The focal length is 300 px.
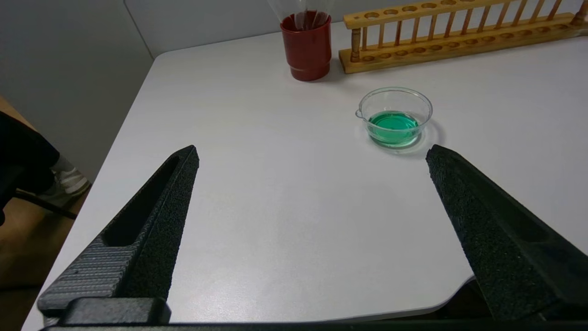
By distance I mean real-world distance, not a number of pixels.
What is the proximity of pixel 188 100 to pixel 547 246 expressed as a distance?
1.717ft

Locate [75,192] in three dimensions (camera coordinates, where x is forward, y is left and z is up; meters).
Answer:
(1.433, 1.052, -0.144)

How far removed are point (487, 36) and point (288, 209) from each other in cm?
45.1

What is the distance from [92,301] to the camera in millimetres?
62

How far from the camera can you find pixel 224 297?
28.0cm

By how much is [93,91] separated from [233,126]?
1.799 feet

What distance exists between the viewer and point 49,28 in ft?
2.118

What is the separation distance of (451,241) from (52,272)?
1.378 ft

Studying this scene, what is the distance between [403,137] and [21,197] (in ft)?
4.670

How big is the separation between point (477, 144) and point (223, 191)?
0.318 m

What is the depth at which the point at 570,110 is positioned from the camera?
1.230 ft

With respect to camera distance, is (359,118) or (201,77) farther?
(201,77)

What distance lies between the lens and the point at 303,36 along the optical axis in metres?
0.452

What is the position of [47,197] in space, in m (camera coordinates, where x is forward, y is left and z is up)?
(1.390, 1.154, -0.164)

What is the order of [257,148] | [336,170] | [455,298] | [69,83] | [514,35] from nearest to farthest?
[455,298] → [336,170] → [257,148] → [514,35] → [69,83]

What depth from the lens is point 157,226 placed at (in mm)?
84

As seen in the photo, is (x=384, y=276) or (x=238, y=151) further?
(x=238, y=151)

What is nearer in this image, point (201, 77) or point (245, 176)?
point (245, 176)

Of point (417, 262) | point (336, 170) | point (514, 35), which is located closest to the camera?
point (417, 262)

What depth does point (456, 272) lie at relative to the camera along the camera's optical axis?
0.867 ft

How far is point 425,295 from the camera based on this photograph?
10.04 inches

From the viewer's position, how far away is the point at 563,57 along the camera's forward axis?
44.6 centimetres

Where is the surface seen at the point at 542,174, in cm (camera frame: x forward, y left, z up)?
(31.8, -27.3, -1.2)
